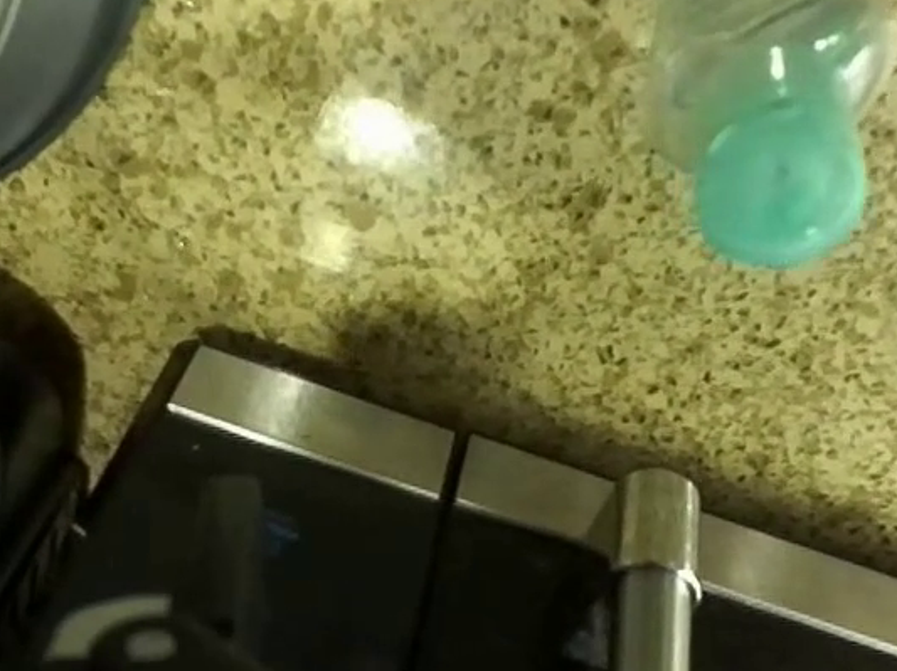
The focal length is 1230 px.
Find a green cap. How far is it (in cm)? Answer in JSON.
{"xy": [780, 175], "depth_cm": 16.5}
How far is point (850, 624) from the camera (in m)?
0.306
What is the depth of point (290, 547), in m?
0.281
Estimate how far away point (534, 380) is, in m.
0.337
